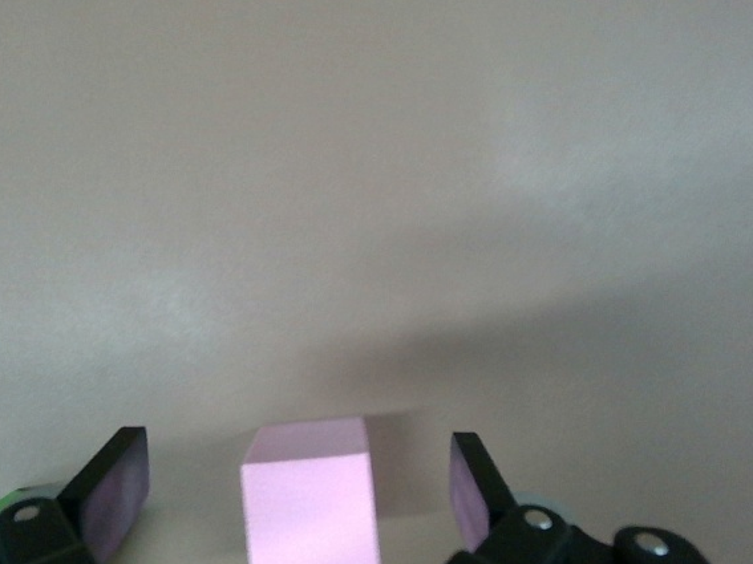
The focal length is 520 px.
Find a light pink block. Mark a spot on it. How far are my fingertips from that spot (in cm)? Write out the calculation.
Where the fingertips would meet: pixel (299, 457), depth ≈ 16.4 cm
Light pink block: pixel (308, 523), depth ≈ 23.5 cm
Ahead = object depth − fingertip depth = 23.5 − 16.4 = 7.1 cm
Right of the fingertips ≈ 0.0 cm
Down from the fingertips ≈ 5.7 cm
Total distance = √(ahead² + right² + down²) = √(7.1² + 0.0² + 5.7²) = 9.1 cm
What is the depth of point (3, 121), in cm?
30.9
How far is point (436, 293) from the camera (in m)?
0.297
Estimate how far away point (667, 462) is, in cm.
29.0
